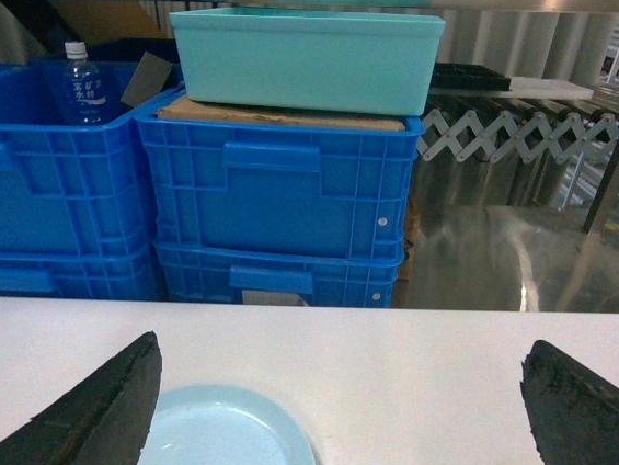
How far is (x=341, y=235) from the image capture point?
52.8 centimetres

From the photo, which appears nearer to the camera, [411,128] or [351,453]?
[351,453]

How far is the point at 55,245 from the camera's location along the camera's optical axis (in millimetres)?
509

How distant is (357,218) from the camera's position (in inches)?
20.34

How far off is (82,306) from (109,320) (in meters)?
0.05

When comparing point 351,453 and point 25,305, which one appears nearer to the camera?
point 351,453

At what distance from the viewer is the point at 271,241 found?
53.8 centimetres

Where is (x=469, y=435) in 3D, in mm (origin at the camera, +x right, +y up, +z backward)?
(140, -179, -380)

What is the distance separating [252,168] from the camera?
0.48 m

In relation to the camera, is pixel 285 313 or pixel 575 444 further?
pixel 285 313

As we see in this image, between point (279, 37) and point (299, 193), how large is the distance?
17.8 centimetres

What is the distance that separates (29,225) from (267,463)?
379 mm

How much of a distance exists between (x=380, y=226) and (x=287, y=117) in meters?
0.17

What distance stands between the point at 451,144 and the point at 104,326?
93.4cm

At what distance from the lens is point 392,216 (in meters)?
0.52

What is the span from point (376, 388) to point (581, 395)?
363mm

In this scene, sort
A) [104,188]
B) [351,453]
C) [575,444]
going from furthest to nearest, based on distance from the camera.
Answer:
[104,188] → [351,453] → [575,444]

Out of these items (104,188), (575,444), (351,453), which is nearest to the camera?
(575,444)

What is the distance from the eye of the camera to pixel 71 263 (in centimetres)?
51.8

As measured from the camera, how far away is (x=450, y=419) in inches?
15.55

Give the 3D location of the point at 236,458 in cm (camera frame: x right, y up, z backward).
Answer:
(-5.8, -18.0, -34.1)

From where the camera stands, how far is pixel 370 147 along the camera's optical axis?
1.560 ft

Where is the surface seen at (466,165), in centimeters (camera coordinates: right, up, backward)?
(50.3, 21.6, -143.2)
